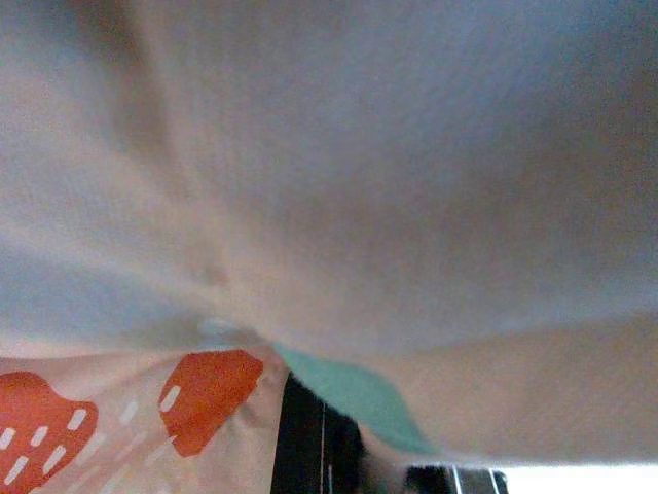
Judging from the image, how far is pixel (490, 263) from pixel (415, 224) in mm? Answer: 12 mm
Checking: how far is pixel (509, 259) from pixel (468, 24) in mm? Answer: 32 mm
How far away does pixel (413, 302) sit from the point where this was shot in mm? Answer: 64 mm
Estimate the distance from the camera to pixel (509, 259). (in mm) Answer: 60 mm
